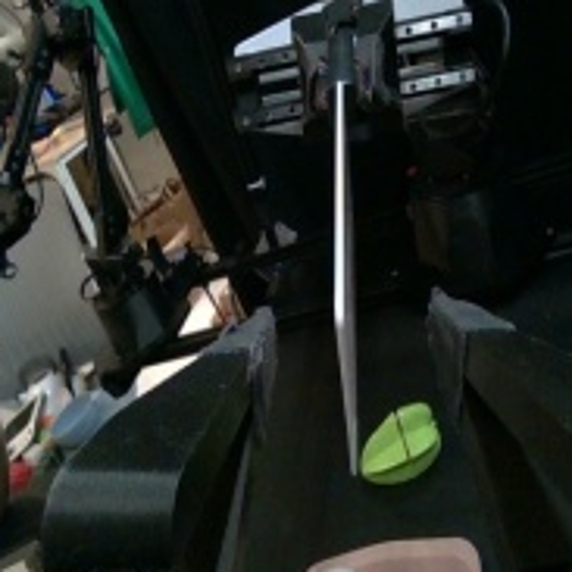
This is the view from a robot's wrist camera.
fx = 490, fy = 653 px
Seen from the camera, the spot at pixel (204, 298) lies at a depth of 98.7 centimetres.
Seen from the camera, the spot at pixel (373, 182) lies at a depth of 85.1 centimetres.
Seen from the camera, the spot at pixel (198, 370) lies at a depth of 10.8 centimetres.
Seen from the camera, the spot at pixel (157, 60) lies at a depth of 86.3 centimetres.
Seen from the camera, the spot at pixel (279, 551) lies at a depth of 47.8 centimetres.
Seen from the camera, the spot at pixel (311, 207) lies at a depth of 90.4 centimetres.
